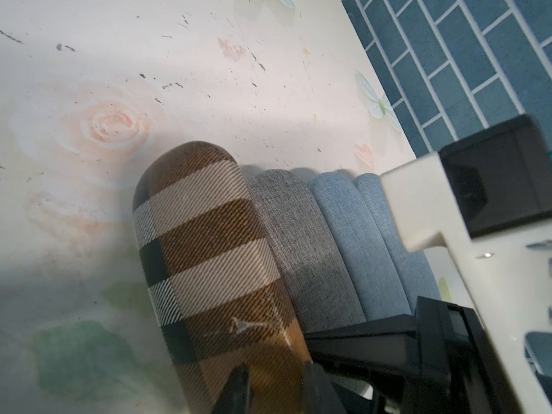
lens-to-pixel <146, 48> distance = 205mm
estimated depth of pixel <100, 88> = 173mm
pixel <535, 68>/pixel <279, 255> closer to camera = Pixel <279, 255>
range to pixel <16, 58> = 151mm
closest between pixel <217, 216> and pixel <309, 9> = Pixel <217, 216>
